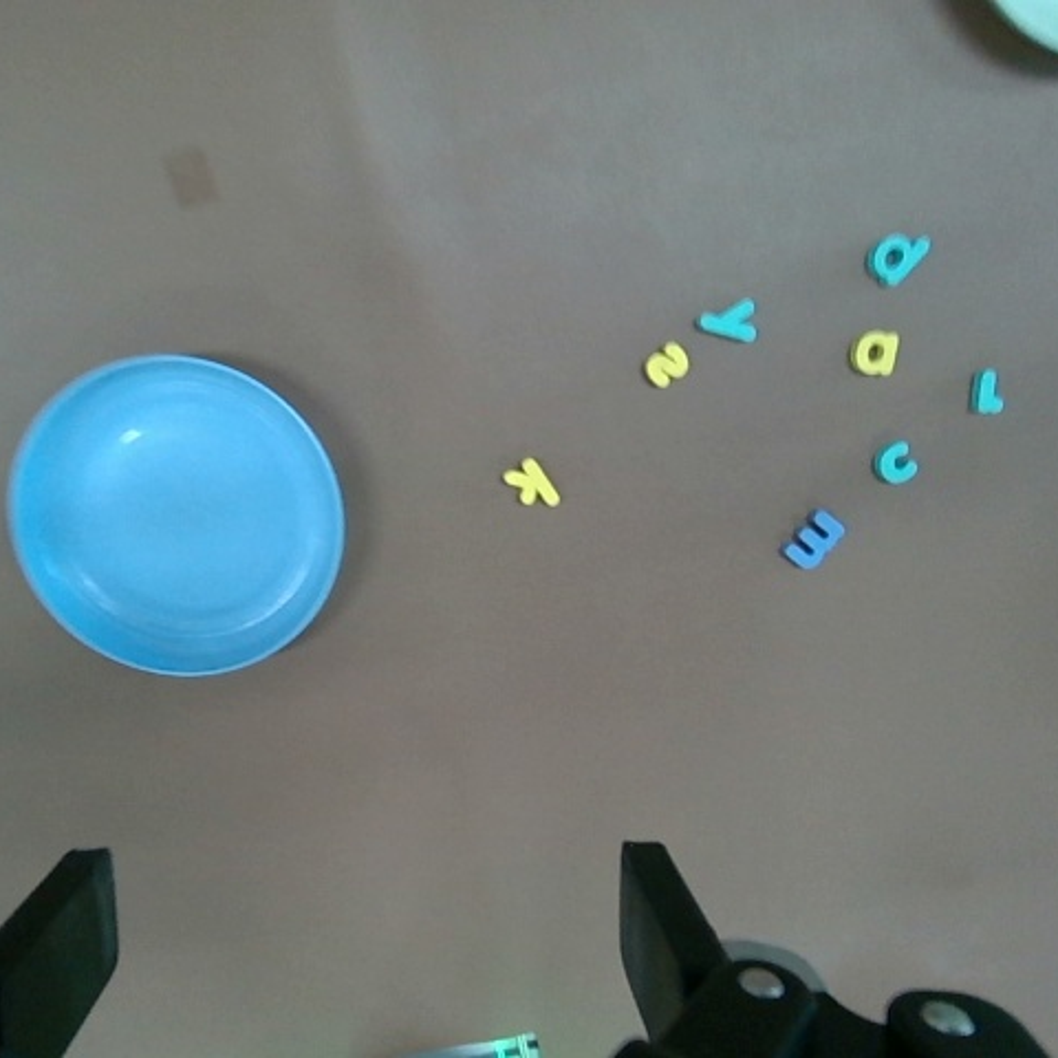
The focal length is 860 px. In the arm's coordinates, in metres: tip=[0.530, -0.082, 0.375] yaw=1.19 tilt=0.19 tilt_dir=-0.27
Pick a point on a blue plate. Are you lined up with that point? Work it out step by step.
Blue plate: at (177, 516)
Spot straight below the gripper: (394, 468)
Gap right in the picture ~ -0.135 m
Gap up in the picture ~ -0.025 m
Picture right, in the arm's axes = (cos(yaw), sin(yaw)) = (cos(1.19), sin(1.19)) = (0.372, 0.928)
Picture up, in the arm's axes = (-sin(yaw), cos(yaw)) = (-0.928, 0.372)
Move = gap right * picture right + gap up * picture up = -0.135 * (0.372, 0.928) + (-0.025) * (-0.928, 0.372) = (-0.027, -0.135) m
Goal = tip + move = (0.530, -0.082) + (-0.027, -0.135) = (0.503, -0.217) m
Length of the move = sqrt((-0.027)**2 + (-0.135)**2) = 0.138 m
Lined up (within 0.02 m)? 0.138 >= 0.02, so no
